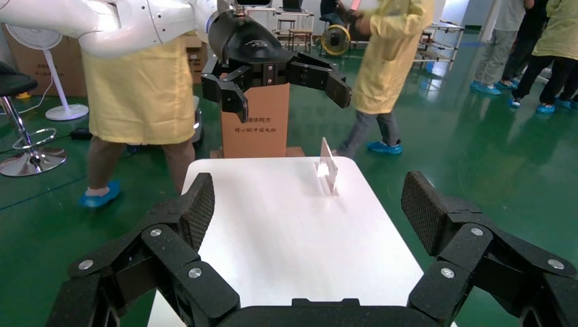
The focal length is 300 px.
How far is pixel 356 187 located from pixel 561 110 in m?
3.737

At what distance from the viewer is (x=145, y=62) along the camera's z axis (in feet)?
3.508

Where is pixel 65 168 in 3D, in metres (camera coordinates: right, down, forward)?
(-1.567, 0.013, 2.043)

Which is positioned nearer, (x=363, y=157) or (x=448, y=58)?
(x=363, y=157)

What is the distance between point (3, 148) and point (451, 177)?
330.8 cm

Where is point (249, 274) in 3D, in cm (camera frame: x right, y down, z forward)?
(-8.9, 23.4, 64.4)

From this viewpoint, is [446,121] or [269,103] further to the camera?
[446,121]

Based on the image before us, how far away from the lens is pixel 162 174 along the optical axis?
6.564ft

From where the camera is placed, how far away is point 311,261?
0.667 m

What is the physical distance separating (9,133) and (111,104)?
6.493ft

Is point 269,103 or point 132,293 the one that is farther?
point 269,103

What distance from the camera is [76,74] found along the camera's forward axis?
2844 mm

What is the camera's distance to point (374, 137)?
2.622m

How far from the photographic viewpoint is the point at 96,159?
56.99 inches

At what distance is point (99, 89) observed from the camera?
3.666 ft

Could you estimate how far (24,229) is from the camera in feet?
5.140

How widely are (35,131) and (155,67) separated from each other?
6.441ft
